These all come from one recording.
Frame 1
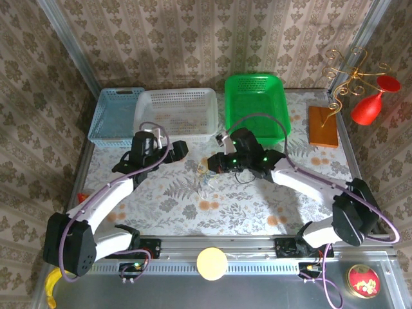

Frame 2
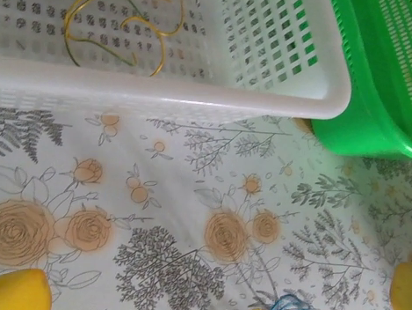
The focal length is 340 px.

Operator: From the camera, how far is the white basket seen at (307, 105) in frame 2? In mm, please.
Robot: About 207 mm.
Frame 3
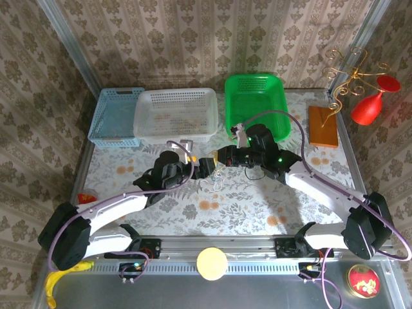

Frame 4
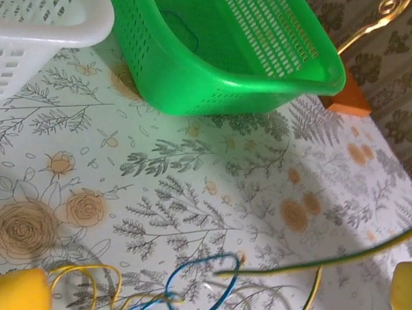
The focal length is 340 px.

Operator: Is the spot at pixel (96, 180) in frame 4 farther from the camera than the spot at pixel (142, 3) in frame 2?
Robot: No.
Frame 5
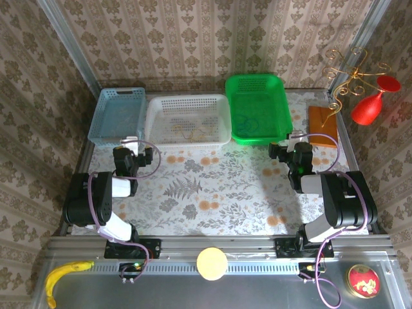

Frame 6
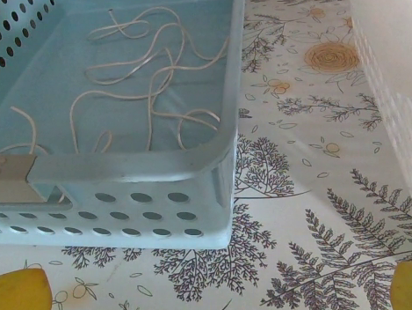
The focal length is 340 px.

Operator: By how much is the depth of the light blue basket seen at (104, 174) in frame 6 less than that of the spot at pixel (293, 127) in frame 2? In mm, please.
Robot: 248 mm.
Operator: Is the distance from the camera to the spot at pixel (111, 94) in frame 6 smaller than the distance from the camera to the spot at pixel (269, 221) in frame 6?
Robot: No.
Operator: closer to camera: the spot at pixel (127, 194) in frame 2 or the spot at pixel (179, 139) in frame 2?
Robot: The spot at pixel (127, 194) in frame 2.
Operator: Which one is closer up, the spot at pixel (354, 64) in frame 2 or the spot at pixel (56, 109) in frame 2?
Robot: The spot at pixel (56, 109) in frame 2.
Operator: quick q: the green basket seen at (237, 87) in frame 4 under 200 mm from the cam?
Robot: No.
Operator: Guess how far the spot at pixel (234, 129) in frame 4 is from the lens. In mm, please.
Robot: About 388 mm.
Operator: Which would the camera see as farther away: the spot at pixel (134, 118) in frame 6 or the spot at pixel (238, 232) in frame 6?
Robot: The spot at pixel (134, 118) in frame 6.
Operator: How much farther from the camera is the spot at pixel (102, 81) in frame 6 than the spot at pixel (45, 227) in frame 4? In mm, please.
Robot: 51 mm.
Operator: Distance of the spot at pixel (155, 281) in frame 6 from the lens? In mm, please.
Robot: About 165 mm.
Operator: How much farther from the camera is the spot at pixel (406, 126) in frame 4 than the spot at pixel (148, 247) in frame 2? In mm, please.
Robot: 406 mm.
